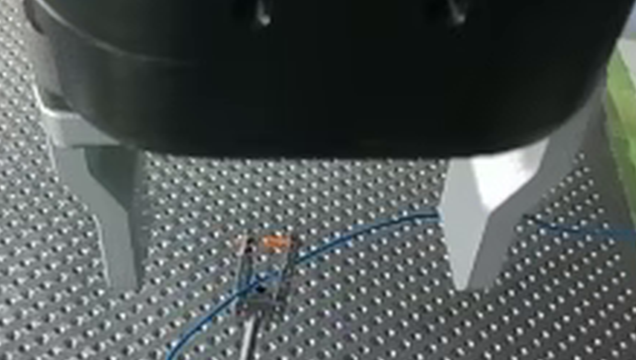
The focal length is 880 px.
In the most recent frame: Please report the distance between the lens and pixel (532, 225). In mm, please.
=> approximately 791 mm
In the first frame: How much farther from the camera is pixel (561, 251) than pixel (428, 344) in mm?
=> approximately 110 mm
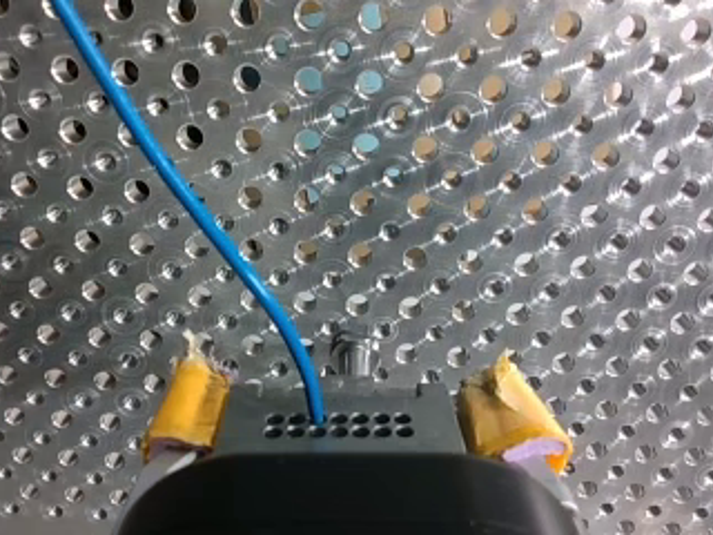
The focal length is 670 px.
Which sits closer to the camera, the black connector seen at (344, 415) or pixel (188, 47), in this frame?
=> the black connector seen at (344, 415)
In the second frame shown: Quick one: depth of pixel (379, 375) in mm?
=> approximately 266 mm
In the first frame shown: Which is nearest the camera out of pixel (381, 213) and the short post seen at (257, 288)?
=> the short post seen at (257, 288)
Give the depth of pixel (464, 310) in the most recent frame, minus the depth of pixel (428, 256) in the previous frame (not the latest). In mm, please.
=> -477 mm
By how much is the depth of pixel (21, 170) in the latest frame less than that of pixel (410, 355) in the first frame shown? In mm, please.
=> 413 mm
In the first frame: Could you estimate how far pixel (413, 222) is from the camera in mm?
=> approximately 763 mm
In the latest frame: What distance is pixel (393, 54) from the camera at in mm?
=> approximately 218 mm
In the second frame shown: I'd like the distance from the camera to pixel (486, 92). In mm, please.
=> approximately 222 mm
